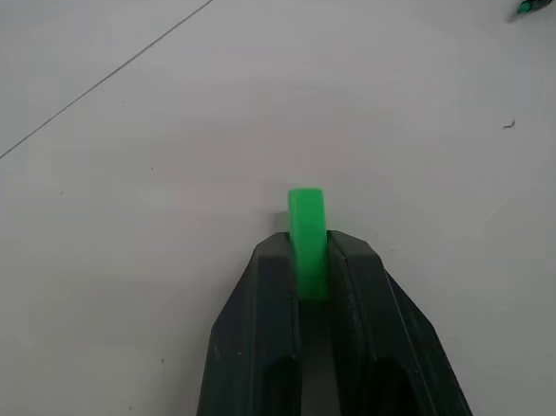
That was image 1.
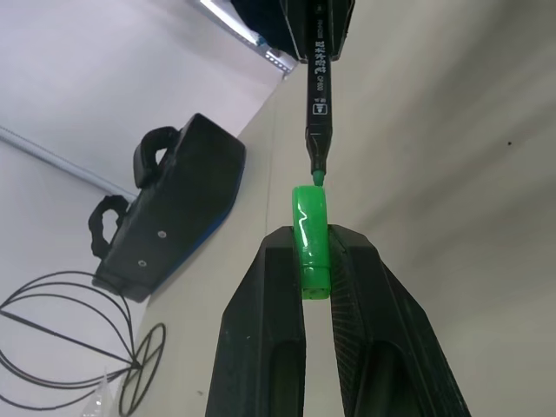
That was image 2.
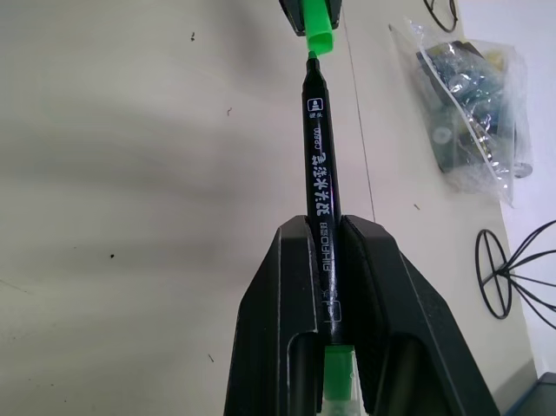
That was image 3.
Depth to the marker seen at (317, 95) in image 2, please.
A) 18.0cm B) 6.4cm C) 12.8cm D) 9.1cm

C)

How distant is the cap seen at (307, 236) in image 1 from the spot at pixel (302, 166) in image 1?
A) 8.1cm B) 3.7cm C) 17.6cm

B)

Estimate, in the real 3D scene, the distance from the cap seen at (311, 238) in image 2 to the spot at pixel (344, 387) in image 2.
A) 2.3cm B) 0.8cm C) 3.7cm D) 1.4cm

C)

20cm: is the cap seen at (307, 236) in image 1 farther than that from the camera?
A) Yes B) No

B)

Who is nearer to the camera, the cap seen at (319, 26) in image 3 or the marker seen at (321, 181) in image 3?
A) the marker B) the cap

A)

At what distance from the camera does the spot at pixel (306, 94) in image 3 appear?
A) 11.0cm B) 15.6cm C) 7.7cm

A)

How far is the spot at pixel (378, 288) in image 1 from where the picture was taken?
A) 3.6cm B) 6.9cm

B)

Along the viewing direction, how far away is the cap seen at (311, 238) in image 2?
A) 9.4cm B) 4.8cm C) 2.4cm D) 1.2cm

A)

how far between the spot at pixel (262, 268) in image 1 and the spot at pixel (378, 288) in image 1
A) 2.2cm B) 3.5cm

A)

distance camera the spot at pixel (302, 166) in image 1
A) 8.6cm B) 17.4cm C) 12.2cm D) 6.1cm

C)

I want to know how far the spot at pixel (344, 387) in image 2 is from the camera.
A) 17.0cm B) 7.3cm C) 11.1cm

B)

